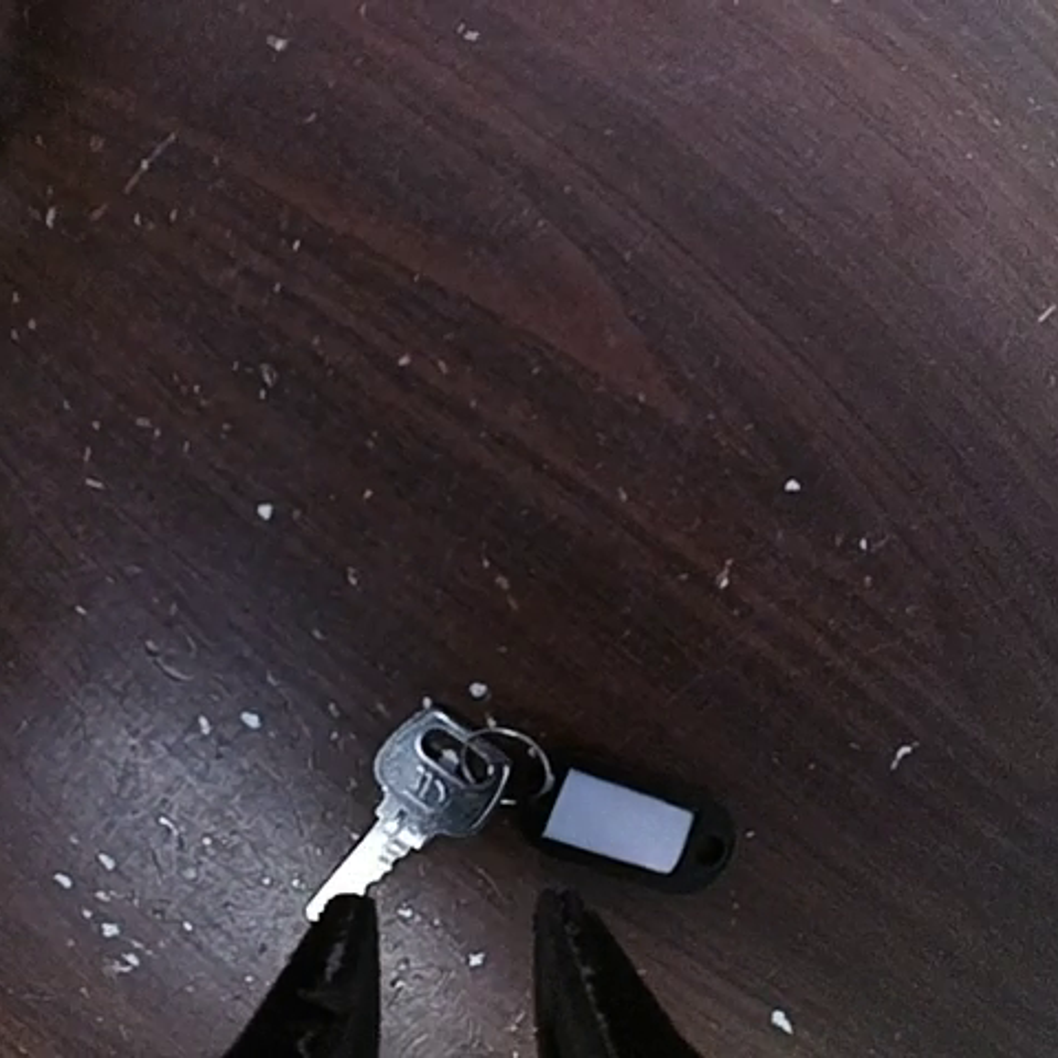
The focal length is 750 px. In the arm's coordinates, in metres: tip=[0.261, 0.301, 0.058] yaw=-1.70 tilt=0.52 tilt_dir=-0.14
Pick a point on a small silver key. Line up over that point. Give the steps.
Small silver key: at (441, 781)
Spot straight below the gripper: (453, 829)
Gap right in the picture ~ -0.002 m
Gap up in the picture ~ 0.011 m
Picture right, in the arm's axes = (cos(yaw), sin(yaw)) = (cos(-1.70), sin(-1.70)) = (-0.129, -0.992)
Picture up, in the arm's axes = (-sin(yaw), cos(yaw)) = (0.992, -0.129)
Move = gap right * picture right + gap up * picture up = -0.002 * (-0.129, -0.992) + 0.011 * (0.992, -0.129) = (0.011, 0.001) m
Goal = tip + move = (0.261, 0.301) + (0.011, 0.001) = (0.272, 0.302) m
Length of the move = sqrt(0.011**2 + 0.001**2) = 0.011 m
Lined up already (within 0.02 m)? 0.011 < 0.02, so yes
